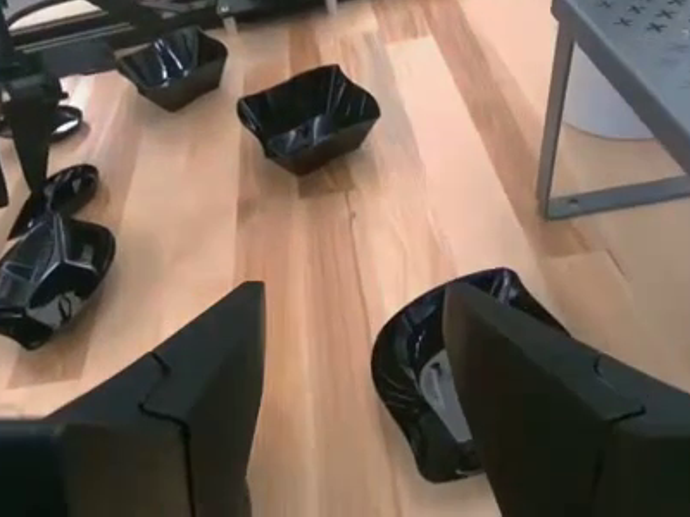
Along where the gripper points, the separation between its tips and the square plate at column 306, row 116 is 336 millimetres.
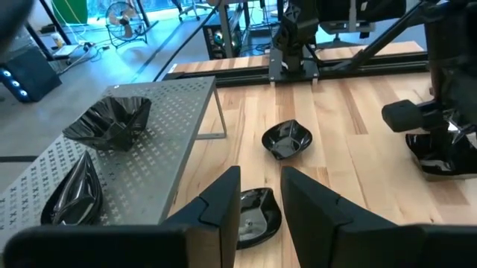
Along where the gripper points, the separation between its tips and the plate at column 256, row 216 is 189 millimetres.
